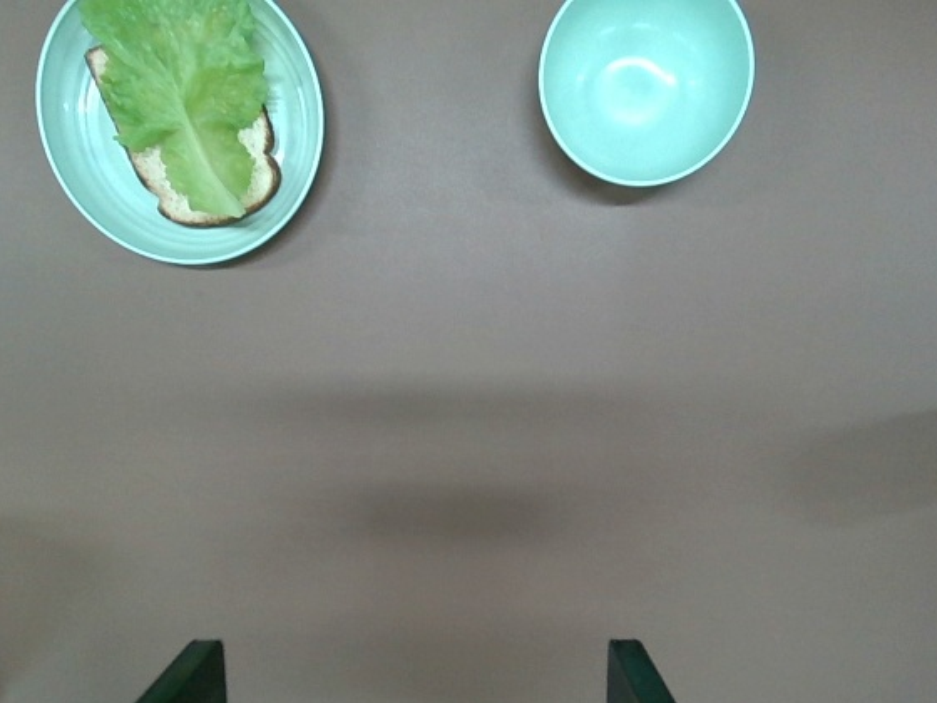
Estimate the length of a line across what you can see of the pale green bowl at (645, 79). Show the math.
Actual span ≈ 13.0 cm
Edge pixels: (541, 92), (750, 92)
Span in the image = 750 - 541 = 209 px
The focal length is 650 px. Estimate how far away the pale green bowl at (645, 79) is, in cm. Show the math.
Depth = focal length × actual span / span in the image = 650 × 13.0 / 209 = 40.4 cm
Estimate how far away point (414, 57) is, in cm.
45.4
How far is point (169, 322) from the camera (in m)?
0.497
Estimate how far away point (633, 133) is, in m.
0.448
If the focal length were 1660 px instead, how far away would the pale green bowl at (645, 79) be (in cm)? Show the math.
Depth = focal length × actual span / span in the image = 1660 × 13.0 / 209 = 103.3 cm
